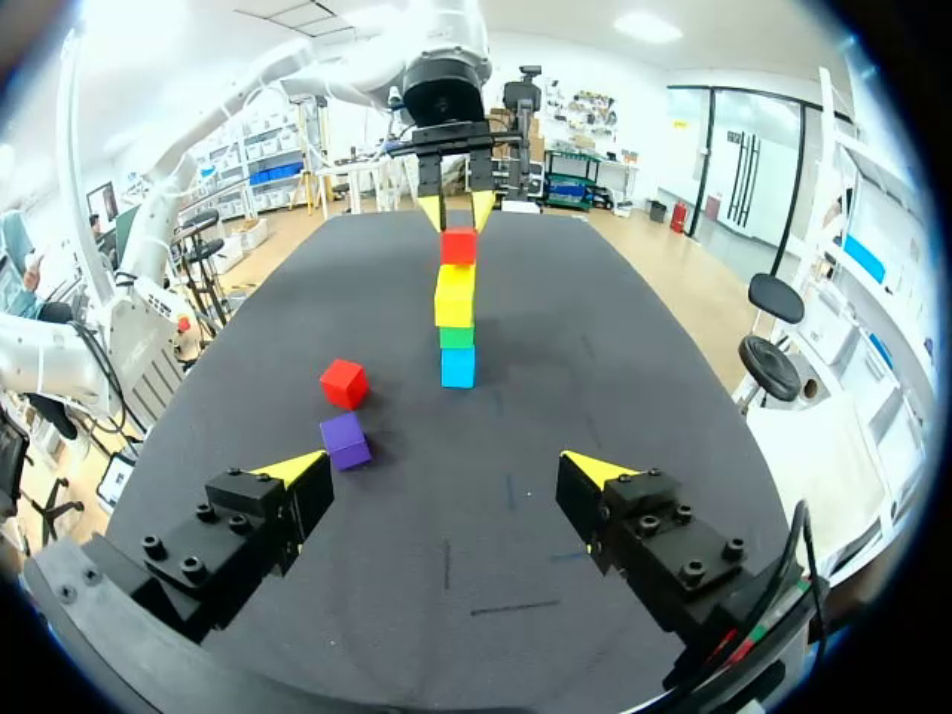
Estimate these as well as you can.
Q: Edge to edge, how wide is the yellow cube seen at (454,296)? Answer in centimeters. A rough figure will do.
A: 3
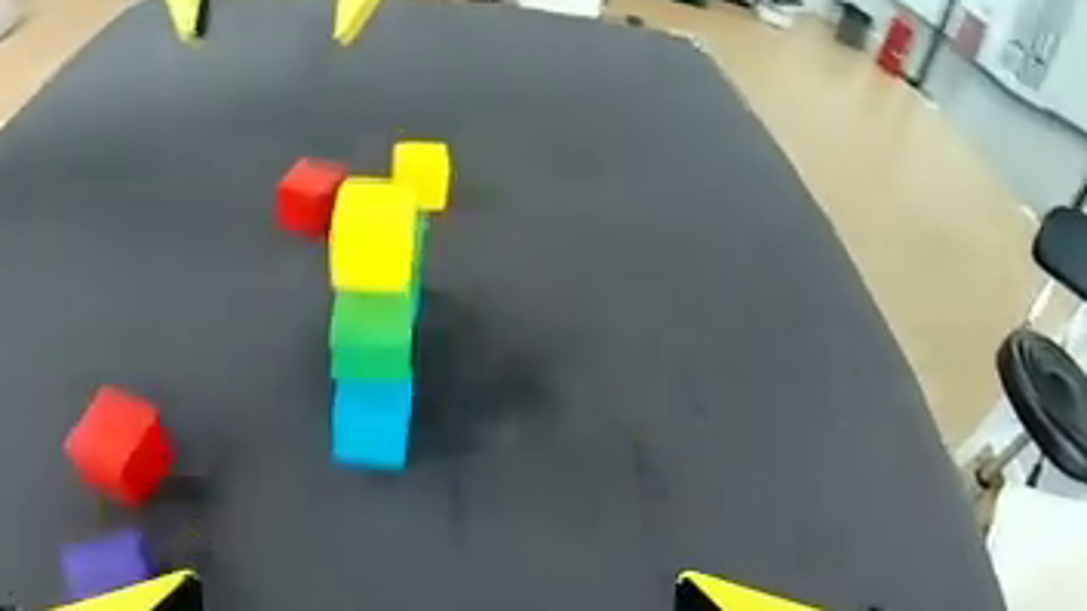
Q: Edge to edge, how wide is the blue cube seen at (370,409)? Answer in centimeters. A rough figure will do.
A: 3
